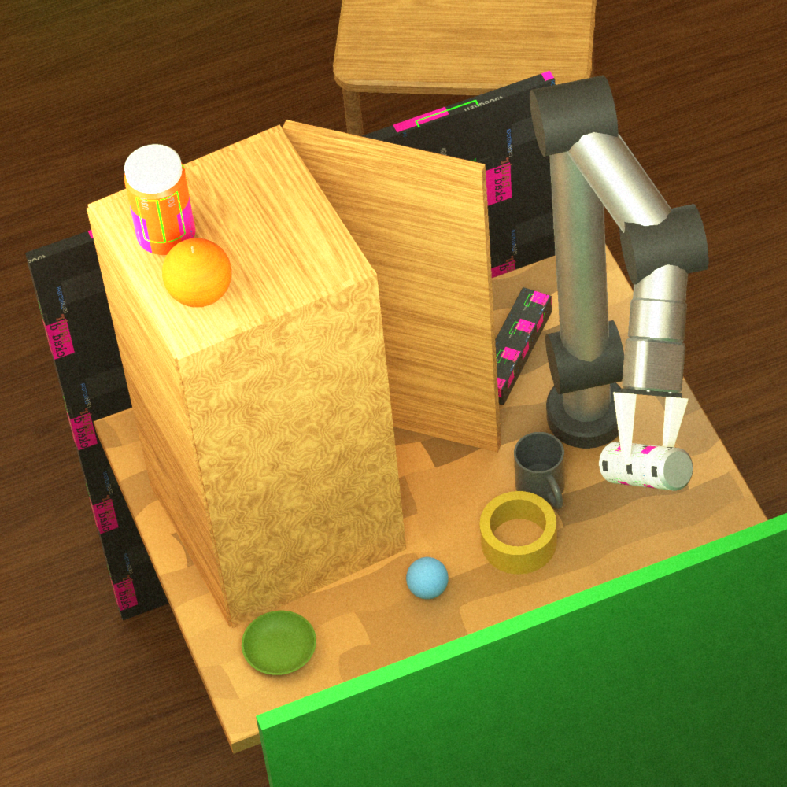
1. How far is the mug @ (541,467) from where the picture was taken?
404 centimetres
2. What is the depth value of the point at (438,561)?
390 centimetres
3. In terms of distance to the camera, which is greater: the point at (122,49) or the point at (467,781)?
the point at (122,49)
